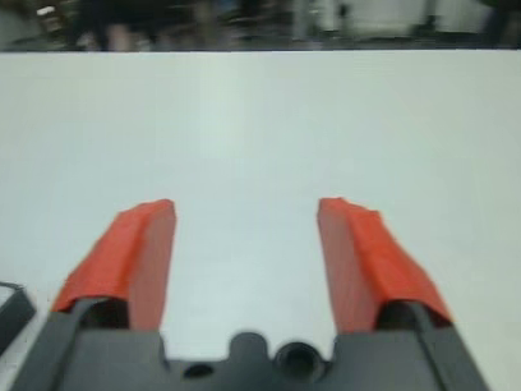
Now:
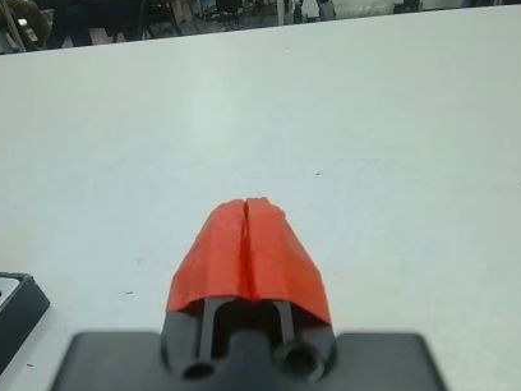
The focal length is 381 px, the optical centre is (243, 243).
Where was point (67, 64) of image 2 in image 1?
[88, 69]
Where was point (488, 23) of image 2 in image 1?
[485, 67]
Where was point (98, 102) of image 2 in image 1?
[107, 113]
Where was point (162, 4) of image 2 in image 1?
[184, 5]
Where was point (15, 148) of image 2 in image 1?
[24, 153]
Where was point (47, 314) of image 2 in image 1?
[35, 321]
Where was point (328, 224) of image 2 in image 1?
[296, 259]
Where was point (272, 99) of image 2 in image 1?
[268, 126]
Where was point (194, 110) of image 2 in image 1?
[195, 131]
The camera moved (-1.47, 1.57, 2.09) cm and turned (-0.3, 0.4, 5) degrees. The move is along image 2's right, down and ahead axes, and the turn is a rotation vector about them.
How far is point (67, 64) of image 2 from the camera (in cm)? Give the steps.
In image 1: (88, 69)
Lens distortion: small
With the camera's turn undone = (88, 69) rotated by (0.3, -0.4, -5) degrees = (70, 80)
Parallax in y = 80 - 64 = 16 px
Pixels from centre = 80 - 243 = -163 px
Depth = (focal length * move down - pixels from centre * move ahead) / parallax = (381 * 1.57 - (-163) * 2.09) / 16 = (598.17 - (-340.67)) / 16 = 938.84 / 16 = 58.7 cm
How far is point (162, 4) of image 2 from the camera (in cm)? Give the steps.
In image 1: (184, 5)
Lens distortion: small
With the camera's turn undone = (184, 5) rotated by (0.3, -0.4, -5) degrees = (160, 8)
Parallax in y = 8 - 4 = 4 px, too small to triangulate
Depth: about 236.4 cm
